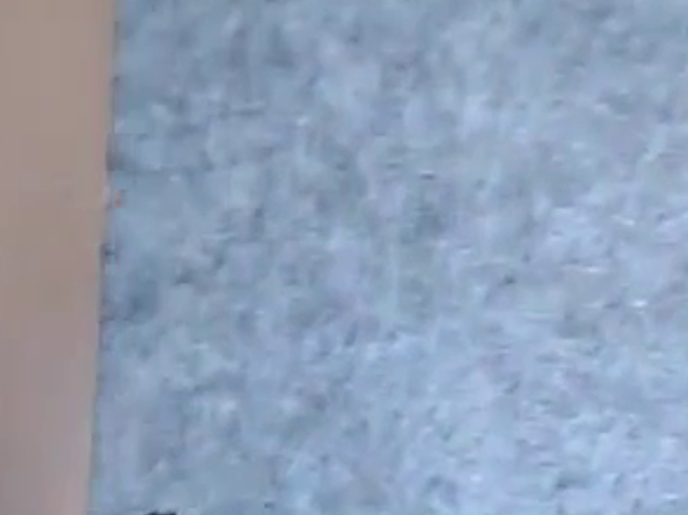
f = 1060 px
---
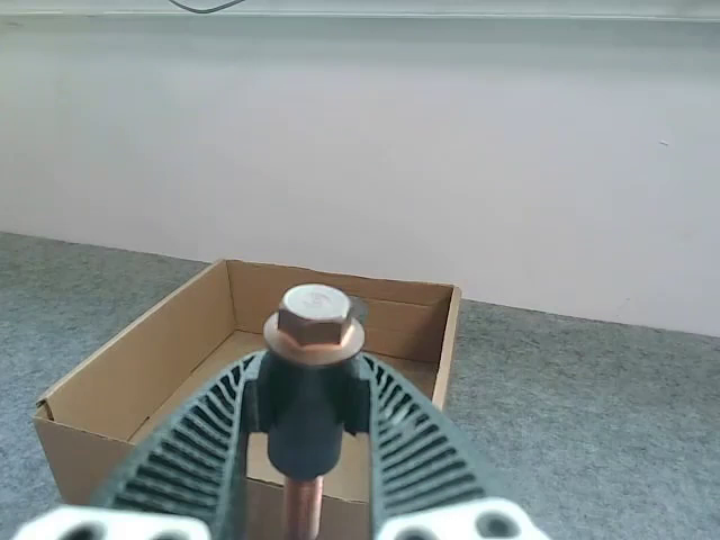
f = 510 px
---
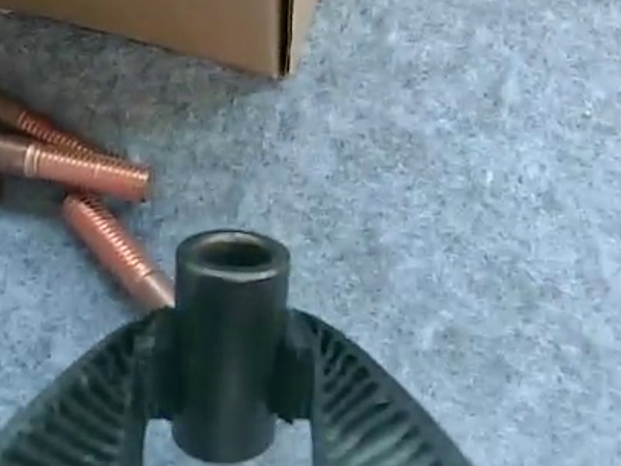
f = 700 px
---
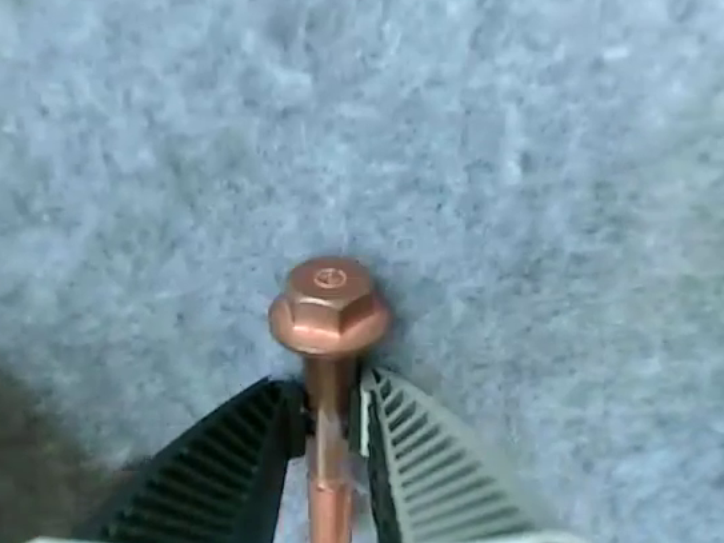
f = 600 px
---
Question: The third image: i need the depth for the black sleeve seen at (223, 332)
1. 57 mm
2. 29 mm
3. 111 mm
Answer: 3

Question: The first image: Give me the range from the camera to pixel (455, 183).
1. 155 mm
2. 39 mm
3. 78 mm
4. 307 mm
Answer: 1

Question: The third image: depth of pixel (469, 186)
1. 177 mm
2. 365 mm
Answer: 1

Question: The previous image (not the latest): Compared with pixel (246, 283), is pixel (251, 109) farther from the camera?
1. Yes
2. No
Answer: 1

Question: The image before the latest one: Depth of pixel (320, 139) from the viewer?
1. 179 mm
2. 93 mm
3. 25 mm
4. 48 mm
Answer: 1

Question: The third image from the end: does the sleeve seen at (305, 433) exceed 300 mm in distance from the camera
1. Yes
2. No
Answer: 2

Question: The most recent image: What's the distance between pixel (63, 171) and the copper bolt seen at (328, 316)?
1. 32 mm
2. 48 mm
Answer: 2

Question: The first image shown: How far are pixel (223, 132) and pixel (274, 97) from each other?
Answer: 9 mm

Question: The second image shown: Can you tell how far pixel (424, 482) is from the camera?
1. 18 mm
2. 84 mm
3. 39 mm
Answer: 2

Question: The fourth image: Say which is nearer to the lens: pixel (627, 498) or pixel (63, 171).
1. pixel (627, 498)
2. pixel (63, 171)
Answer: 2

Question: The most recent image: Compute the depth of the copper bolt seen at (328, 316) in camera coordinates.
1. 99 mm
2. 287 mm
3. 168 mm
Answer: 1

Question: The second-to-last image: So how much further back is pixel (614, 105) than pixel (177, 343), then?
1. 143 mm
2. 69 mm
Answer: 2

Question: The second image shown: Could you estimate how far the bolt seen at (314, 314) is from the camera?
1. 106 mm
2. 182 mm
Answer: 1

